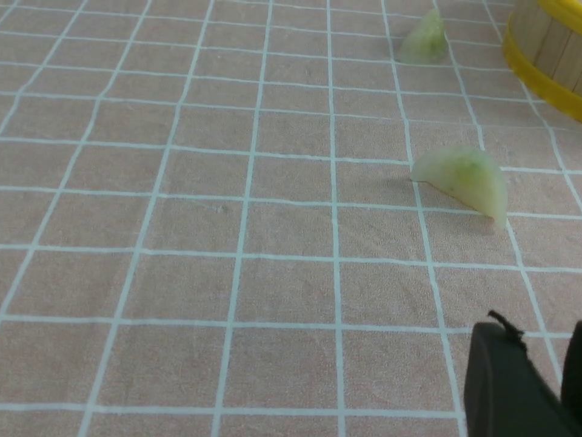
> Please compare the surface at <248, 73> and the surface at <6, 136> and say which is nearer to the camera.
the surface at <6, 136>
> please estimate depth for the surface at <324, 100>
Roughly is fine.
37 cm
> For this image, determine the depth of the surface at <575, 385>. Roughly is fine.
10 cm
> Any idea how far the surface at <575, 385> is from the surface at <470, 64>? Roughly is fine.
36 cm
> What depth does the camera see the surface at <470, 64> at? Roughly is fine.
42 cm
